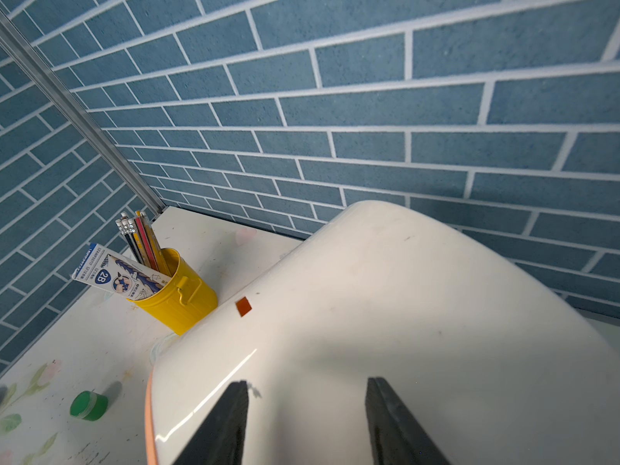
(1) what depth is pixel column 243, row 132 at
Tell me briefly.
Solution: The camera sees pixel column 243, row 132 at a depth of 38.9 cm.
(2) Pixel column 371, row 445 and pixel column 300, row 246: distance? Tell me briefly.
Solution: Pixel column 371, row 445 and pixel column 300, row 246 sit about 10.7 cm from each other.
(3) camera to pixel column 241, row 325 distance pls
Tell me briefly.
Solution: Pixel column 241, row 325 lies at roughly 12.8 cm from the camera.
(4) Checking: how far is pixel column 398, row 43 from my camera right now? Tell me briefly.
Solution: Relative to the camera, pixel column 398, row 43 sits at a depth of 22.7 cm.
